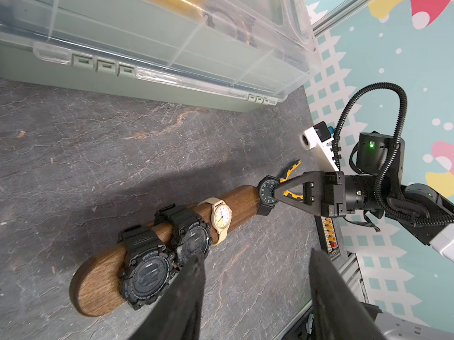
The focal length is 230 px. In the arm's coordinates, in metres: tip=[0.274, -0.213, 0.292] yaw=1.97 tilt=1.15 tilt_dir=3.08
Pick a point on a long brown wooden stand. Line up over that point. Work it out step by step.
Long brown wooden stand: pixel (95, 294)
Spot straight below the gripper: (112, 267)
Gap right in the image ~ -0.008 m
Gap up in the image ~ -0.021 m
Image right, in the arm's axes = (cos(yaw), sin(yaw)) = (cos(1.97), sin(1.97)) = (-0.389, 0.921)
Image up, in the arm's axes = (-sin(yaw), cos(yaw)) = (-0.921, -0.389)
Move = gap right * image right + gap up * image up = -0.008 * (-0.389, 0.921) + (-0.021) * (-0.921, -0.389) = (0.022, 0.001) m
Target = tip + move = (0.274, -0.213) + (0.022, 0.001) = (0.296, -0.212) m
Distance to move = sqrt(0.022**2 + 0.001**2) = 0.022 m
Lined up already (within 0.02 m)? 0.022 >= 0.02, so no
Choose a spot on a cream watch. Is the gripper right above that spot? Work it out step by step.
Cream watch: pixel (222, 213)
Spot straight below the gripper: (112, 267)
Gap right in the image ~ 0.121 m
Gap up in the image ~ 0.060 m
Image right, in the arm's axes = (cos(yaw), sin(yaw)) = (cos(1.97), sin(1.97)) = (-0.389, 0.921)
Image up, in the arm's axes = (-sin(yaw), cos(yaw)) = (-0.921, -0.389)
Move = gap right * image right + gap up * image up = 0.121 * (-0.389, 0.921) + 0.060 * (-0.921, -0.389) = (-0.102, 0.088) m
Target = tip + move = (0.274, -0.213) + (-0.102, 0.088) = (0.172, -0.125) m
Distance to move = sqrt((-0.102)**2 + 0.088**2) = 0.135 m
Lined up (within 0.02 m)? 0.135 >= 0.02, so no
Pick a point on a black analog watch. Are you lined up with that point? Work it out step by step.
Black analog watch: pixel (270, 182)
Spot straight below the gripper: (112, 267)
Gap right in the image ~ 0.210 m
Gap up in the image ~ 0.120 m
Image right, in the arm's axes = (cos(yaw), sin(yaw)) = (cos(1.97), sin(1.97)) = (-0.389, 0.921)
Image up, in the arm's axes = (-sin(yaw), cos(yaw)) = (-0.921, -0.389)
Move = gap right * image right + gap up * image up = 0.210 * (-0.389, 0.921) + 0.120 * (-0.921, -0.389) = (-0.192, 0.147) m
Target = tip + move = (0.274, -0.213) + (-0.192, 0.147) = (0.082, -0.066) m
Distance to move = sqrt((-0.192)**2 + 0.147**2) = 0.242 m
Lined up (within 0.02 m)? 0.242 >= 0.02, so no
